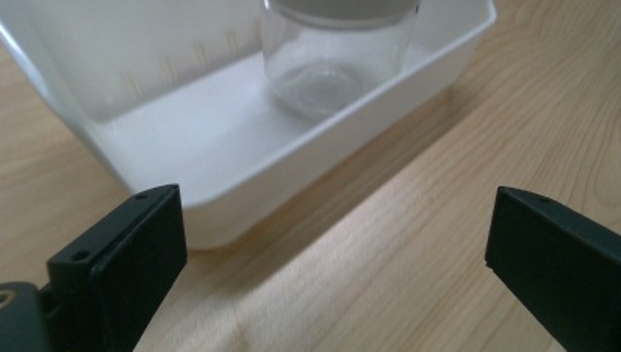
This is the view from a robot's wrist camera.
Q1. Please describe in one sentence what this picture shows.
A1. The picture shows a white plastic tray holding a clear container with a grey upper part, resting on a light wood-grain surface, with the dark fingers of a gripper visible at the lower left and right.

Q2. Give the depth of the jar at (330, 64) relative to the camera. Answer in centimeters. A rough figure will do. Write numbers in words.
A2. sixteen centimetres

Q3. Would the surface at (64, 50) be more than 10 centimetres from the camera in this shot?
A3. yes

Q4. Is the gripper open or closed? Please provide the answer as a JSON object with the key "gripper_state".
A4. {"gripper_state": "open"}

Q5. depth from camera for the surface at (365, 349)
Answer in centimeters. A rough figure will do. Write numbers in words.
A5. fourteen centimetres

